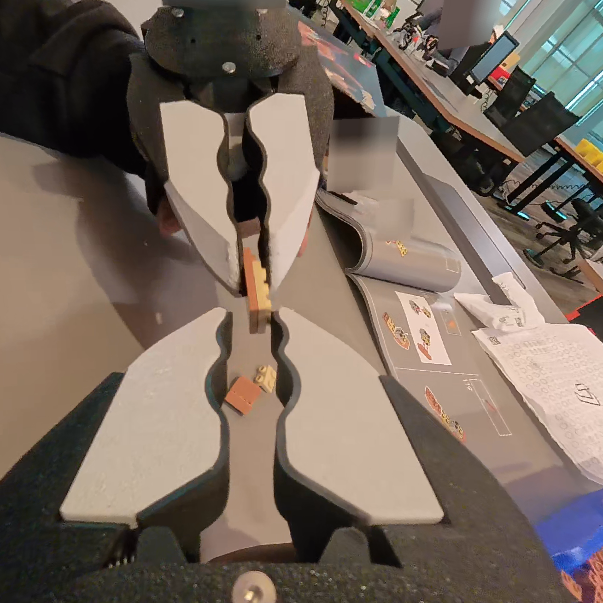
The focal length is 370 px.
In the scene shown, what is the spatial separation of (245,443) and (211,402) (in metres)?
0.131

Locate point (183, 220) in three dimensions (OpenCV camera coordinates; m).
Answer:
(-0.050, -0.032, 0.151)

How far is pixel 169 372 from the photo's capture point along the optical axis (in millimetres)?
89

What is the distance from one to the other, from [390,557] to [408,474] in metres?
0.017

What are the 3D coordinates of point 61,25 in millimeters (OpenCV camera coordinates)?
(-167, -188, 256)

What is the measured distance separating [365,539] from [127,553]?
40 millimetres

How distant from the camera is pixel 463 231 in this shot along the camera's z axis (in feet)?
2.089

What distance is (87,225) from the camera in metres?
0.237

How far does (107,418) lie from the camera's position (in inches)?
2.90

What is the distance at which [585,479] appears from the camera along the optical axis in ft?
1.197

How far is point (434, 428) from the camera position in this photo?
83mm

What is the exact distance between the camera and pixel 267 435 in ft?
0.691

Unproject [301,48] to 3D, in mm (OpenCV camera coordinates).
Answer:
(-3, -115, 187)

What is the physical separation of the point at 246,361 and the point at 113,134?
20.4 centimetres

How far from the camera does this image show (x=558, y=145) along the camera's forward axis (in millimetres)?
4244

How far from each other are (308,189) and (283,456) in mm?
118

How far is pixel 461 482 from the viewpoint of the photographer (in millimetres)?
71
